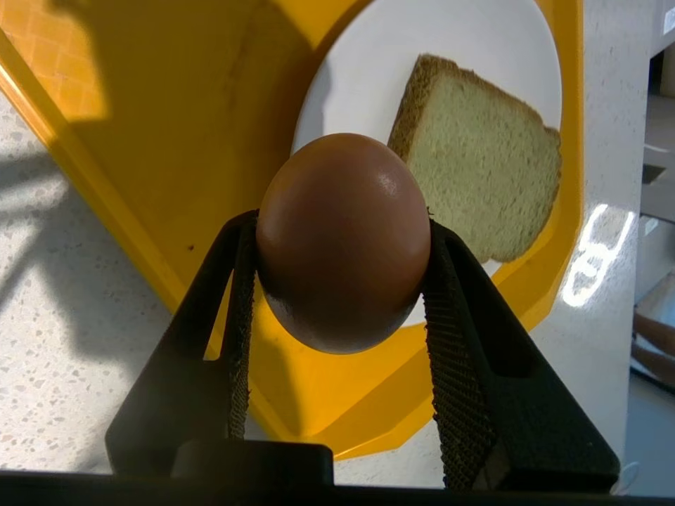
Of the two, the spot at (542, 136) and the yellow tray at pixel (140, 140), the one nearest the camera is the yellow tray at pixel (140, 140).
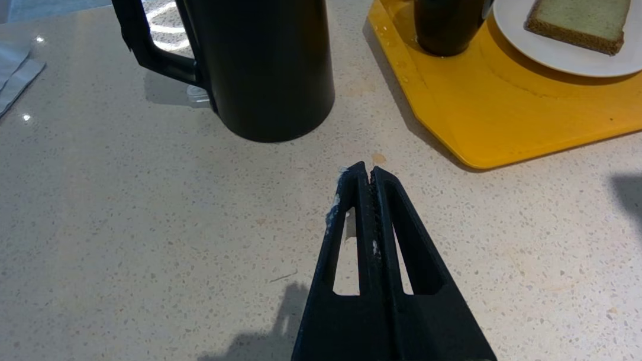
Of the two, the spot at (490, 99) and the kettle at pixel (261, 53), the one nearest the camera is the kettle at pixel (261, 53).
